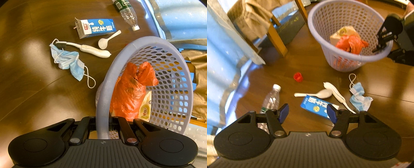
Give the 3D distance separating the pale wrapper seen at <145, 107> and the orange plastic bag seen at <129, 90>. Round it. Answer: 10 centimeters
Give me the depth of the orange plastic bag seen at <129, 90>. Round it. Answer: 16 centimeters
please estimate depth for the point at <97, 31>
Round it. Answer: 24 centimeters
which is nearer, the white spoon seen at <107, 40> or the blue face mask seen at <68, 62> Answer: the blue face mask
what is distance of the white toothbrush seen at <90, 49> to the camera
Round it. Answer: 26 centimeters
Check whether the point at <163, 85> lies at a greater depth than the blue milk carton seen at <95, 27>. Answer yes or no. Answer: no
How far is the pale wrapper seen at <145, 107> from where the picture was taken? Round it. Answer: 22 centimeters
